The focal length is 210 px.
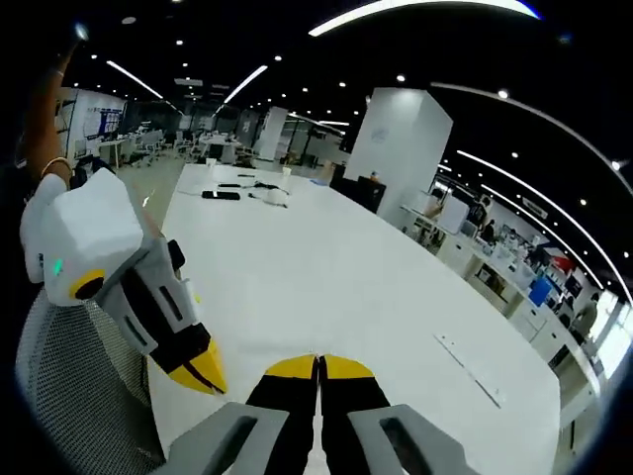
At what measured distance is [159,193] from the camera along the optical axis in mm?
2514

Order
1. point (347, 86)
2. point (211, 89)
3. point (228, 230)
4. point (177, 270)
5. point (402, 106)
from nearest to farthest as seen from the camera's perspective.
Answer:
1. point (177, 270)
2. point (228, 230)
3. point (402, 106)
4. point (347, 86)
5. point (211, 89)

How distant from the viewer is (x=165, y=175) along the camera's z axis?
319.8 cm

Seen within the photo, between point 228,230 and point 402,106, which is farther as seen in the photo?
point 402,106

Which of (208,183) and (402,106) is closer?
(208,183)

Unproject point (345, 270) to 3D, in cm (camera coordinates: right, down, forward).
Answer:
(8.0, 5.5, 59.0)

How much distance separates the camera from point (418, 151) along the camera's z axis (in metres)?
2.256

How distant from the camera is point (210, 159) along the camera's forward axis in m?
1.145

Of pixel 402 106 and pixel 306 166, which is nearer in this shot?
pixel 402 106

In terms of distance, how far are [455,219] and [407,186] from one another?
0.825m

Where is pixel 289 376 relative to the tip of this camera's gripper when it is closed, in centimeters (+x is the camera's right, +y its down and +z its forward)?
(-2.3, -0.3, -5.2)

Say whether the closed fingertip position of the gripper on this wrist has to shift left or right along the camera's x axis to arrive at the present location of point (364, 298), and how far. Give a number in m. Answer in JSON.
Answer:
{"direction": "right", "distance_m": 0.105}

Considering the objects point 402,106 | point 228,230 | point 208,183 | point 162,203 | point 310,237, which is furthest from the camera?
point 162,203

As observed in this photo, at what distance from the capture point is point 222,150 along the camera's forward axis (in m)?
4.090

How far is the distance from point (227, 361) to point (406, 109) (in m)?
2.986

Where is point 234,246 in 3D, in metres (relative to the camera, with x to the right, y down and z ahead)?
(-0.214, -0.012, 0.511)

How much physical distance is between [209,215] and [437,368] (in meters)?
0.767

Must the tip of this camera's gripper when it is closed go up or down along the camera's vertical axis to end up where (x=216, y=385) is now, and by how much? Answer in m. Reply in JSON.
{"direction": "down", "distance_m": 0.056}

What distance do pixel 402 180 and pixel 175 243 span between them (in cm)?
270.5

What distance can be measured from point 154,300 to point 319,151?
20.093 feet

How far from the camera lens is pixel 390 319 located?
45.7cm

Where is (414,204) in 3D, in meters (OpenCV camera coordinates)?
(1.217, -0.590, 2.368)

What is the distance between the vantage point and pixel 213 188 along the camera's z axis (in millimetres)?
843

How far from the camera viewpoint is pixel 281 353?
297 mm

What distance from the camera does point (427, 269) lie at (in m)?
0.823

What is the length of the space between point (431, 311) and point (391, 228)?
0.744 meters

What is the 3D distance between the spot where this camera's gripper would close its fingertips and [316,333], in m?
0.248
